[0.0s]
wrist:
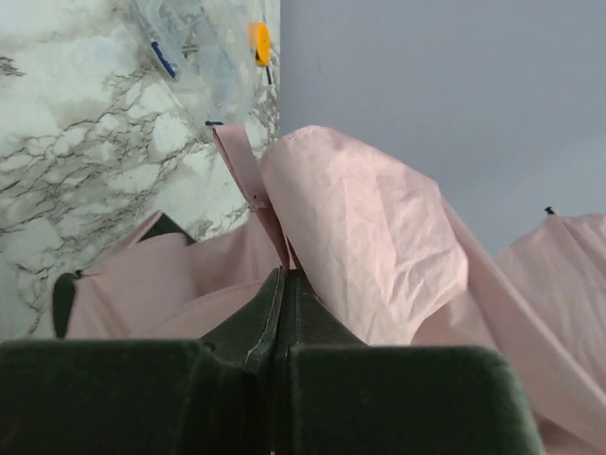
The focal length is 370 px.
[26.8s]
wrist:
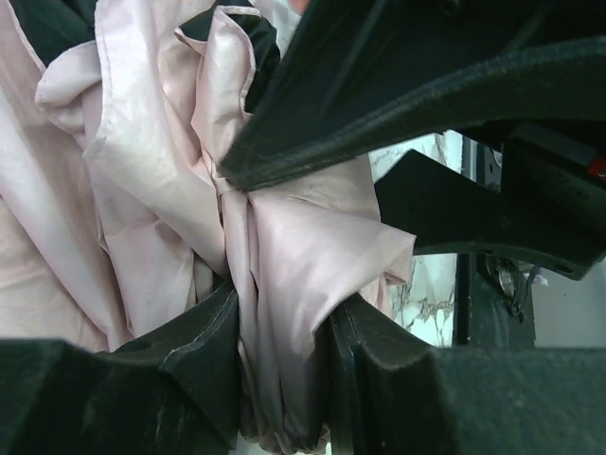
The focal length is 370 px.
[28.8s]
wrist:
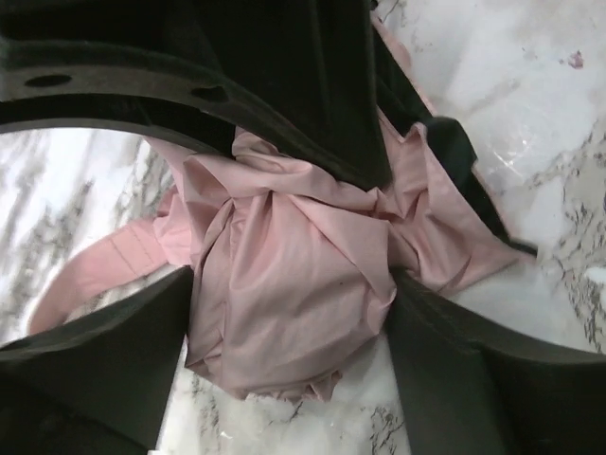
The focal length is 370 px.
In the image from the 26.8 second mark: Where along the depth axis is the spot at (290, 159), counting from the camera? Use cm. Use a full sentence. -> Measured from the camera, the spot at (290, 159) is 10.1 cm away.
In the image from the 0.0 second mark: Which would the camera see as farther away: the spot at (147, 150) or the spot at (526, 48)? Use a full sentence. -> Depth comparison of the spot at (147, 150) and the spot at (526, 48): the farther is the spot at (526, 48).
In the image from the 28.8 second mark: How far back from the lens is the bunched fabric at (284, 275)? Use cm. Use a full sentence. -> The bunched fabric at (284, 275) sits 11.2 cm from the camera.
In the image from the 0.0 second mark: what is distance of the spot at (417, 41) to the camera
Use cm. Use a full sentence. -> The spot at (417, 41) is at a depth of 70.4 cm.
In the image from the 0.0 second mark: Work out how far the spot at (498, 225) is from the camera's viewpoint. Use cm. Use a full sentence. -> The spot at (498, 225) lies at roughly 75.3 cm from the camera.
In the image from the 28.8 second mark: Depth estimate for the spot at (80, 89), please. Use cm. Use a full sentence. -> Looking through the camera, the spot at (80, 89) is about 7.5 cm away.
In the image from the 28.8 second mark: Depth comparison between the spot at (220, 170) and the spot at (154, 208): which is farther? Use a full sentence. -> Between the spot at (154, 208) and the spot at (220, 170), the one that lies farther from the camera is the spot at (154, 208).
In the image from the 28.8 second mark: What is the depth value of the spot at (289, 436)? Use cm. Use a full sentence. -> Along the camera's viewing axis, the spot at (289, 436) is 15.8 cm out.
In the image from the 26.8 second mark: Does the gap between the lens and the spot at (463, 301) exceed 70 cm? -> Nope
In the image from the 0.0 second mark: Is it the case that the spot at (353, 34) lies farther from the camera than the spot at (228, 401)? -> Yep
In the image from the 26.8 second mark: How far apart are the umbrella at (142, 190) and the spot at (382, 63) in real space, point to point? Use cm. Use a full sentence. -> The distance of the umbrella at (142, 190) from the spot at (382, 63) is about 7.3 cm.
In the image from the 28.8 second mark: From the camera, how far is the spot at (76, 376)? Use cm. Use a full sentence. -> The scene depth at the spot at (76, 376) is 6.8 cm.
